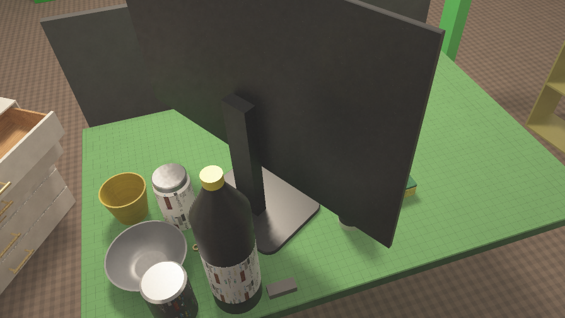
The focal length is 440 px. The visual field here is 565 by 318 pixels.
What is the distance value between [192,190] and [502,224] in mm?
610

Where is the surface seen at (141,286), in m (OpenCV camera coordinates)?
(-0.218, 0.197, 0.678)

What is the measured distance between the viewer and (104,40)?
3.579 feet

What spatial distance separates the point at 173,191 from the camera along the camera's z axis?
0.795 m

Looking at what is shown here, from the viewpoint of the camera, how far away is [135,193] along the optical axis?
92.5 centimetres

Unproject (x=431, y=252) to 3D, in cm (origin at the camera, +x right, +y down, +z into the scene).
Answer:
(27.9, 17.6, 82.6)

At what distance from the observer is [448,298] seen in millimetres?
1511

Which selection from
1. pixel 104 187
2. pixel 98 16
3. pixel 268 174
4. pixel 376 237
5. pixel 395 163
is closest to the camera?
pixel 395 163

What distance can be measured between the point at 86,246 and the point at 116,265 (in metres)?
0.104

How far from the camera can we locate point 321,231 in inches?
34.21

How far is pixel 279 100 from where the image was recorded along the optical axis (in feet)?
2.154

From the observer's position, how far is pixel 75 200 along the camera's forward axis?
6.180 feet

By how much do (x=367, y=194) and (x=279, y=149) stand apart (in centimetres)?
17.5

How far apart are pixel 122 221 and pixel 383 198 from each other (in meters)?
0.539

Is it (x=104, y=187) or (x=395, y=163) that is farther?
(x=104, y=187)

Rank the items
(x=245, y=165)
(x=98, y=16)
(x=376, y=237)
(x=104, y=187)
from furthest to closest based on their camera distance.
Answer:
(x=98, y=16), (x=104, y=187), (x=245, y=165), (x=376, y=237)

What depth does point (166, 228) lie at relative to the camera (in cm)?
84.8

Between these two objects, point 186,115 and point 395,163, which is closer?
point 395,163

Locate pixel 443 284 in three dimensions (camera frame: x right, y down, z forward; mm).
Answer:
(568, 441, 1549)

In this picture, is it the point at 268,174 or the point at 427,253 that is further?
the point at 268,174

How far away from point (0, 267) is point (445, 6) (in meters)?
2.003

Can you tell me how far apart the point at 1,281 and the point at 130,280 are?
108.4 centimetres

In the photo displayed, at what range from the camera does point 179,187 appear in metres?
0.798
